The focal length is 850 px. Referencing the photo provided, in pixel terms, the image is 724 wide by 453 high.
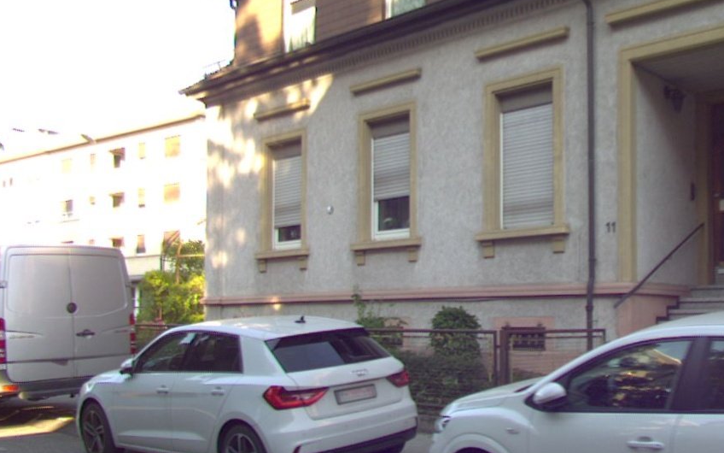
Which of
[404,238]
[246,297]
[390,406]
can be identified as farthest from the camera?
[246,297]

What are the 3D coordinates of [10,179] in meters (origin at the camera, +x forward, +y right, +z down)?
(68.44, -26.28, -3.33)

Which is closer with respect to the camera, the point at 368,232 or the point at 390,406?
the point at 390,406

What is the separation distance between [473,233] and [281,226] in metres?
5.12

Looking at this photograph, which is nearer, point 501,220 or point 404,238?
point 501,220

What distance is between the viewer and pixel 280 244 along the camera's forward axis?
53.5ft

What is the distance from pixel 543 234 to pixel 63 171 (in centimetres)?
5411

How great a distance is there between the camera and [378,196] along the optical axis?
14417mm

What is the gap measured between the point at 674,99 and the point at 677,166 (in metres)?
0.88

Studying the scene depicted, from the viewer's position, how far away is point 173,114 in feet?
167

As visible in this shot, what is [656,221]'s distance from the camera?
1096 cm

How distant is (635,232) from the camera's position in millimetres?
10552

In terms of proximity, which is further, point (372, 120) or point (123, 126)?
point (123, 126)

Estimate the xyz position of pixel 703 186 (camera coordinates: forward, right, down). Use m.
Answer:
(11.75, 4.88, -0.56)

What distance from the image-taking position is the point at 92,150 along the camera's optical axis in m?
58.3

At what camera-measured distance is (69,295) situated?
38.7ft

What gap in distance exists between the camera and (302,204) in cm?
1551

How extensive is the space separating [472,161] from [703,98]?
3.43m

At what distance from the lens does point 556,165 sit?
37.6 feet

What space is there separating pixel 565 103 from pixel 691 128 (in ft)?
6.59

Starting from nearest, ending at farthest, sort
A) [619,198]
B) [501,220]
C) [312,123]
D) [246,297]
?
[619,198], [501,220], [312,123], [246,297]

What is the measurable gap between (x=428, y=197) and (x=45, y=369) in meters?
5.84

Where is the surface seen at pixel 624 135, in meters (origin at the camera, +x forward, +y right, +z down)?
(10.72, 3.38, -1.13)
